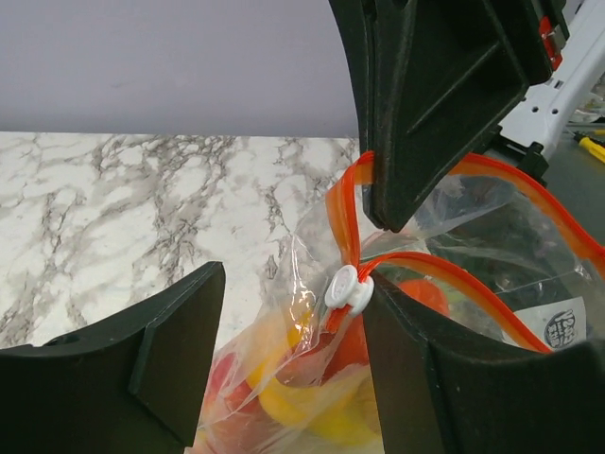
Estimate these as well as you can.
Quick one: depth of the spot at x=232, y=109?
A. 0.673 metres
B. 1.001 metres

A.

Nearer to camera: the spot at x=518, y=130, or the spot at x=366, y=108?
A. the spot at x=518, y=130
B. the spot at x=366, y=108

B.

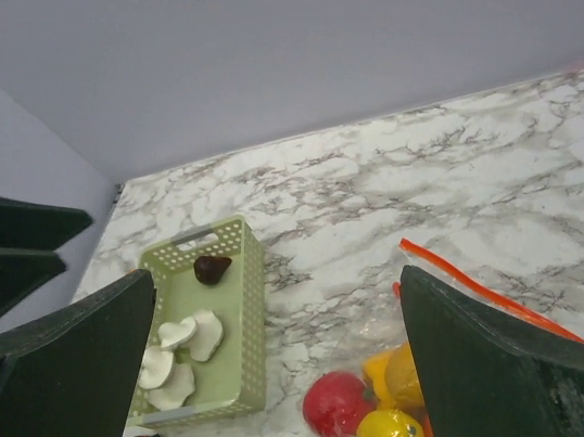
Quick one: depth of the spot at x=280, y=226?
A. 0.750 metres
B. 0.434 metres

A.

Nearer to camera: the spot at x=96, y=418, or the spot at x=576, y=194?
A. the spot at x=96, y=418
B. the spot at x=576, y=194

A.

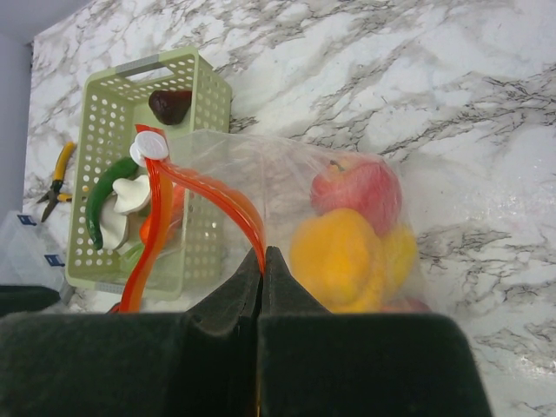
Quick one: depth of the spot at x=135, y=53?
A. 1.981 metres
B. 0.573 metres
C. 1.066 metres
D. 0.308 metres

B.

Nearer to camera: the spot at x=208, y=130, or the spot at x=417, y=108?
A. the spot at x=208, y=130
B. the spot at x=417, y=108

B.

